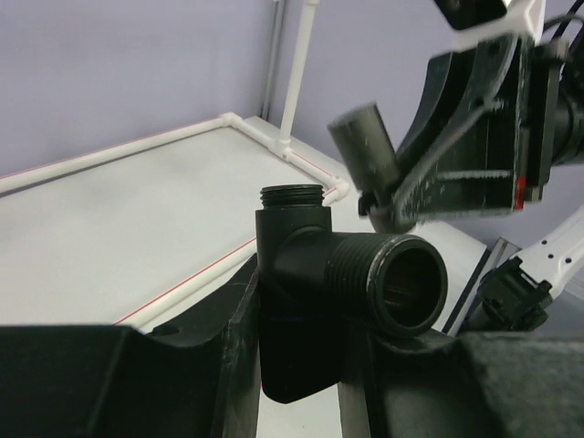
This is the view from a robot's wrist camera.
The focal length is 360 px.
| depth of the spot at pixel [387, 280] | 8 cm. |
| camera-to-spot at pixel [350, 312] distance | 7 cm. |
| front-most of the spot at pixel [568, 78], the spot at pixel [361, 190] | The spot at pixel [361, 190]. |
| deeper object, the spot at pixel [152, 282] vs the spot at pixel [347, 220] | The spot at pixel [347, 220]. |
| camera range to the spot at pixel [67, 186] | 67 cm. |
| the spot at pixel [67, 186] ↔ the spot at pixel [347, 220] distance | 55 cm. |
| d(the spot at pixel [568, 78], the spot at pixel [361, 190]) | 17 cm. |
